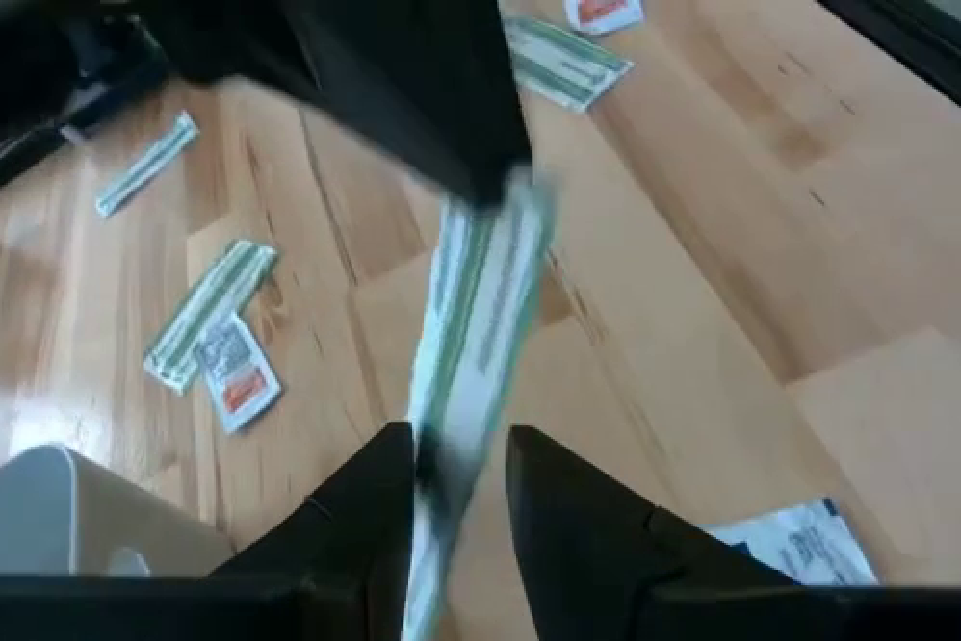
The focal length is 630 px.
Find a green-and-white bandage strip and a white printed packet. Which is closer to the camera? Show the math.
Green-and-white bandage strip: at (226, 287), depth ≈ 33.6 cm
White printed packet: at (243, 385), depth ≈ 29.4 cm
Comparison: 29.4 < 33.6
Closer: white printed packet
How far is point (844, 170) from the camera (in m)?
0.212
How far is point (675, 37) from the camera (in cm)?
27.6
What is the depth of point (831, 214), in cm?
20.6
